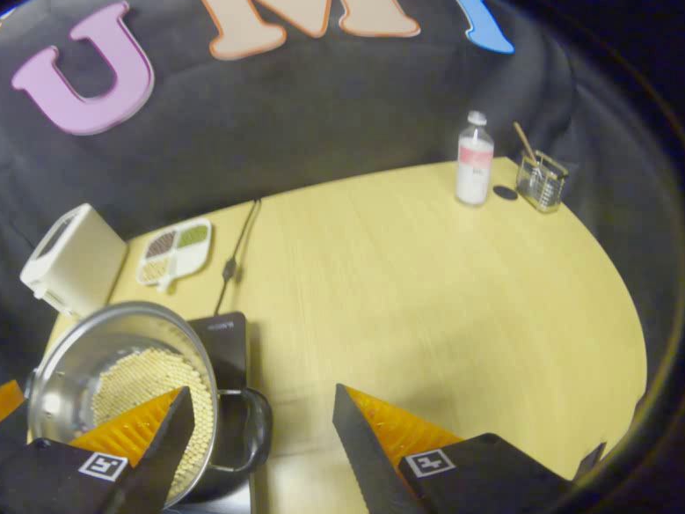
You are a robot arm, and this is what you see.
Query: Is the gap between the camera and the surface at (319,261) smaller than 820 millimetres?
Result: Yes.
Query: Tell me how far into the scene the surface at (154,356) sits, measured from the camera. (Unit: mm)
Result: Approximately 226 millimetres.
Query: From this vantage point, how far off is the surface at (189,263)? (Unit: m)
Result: Approximately 0.414 metres.
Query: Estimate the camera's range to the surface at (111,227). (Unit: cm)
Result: Approximately 46.4 centimetres.
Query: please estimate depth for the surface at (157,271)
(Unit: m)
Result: Approximately 0.403 metres.
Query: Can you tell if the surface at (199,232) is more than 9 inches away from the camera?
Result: Yes.
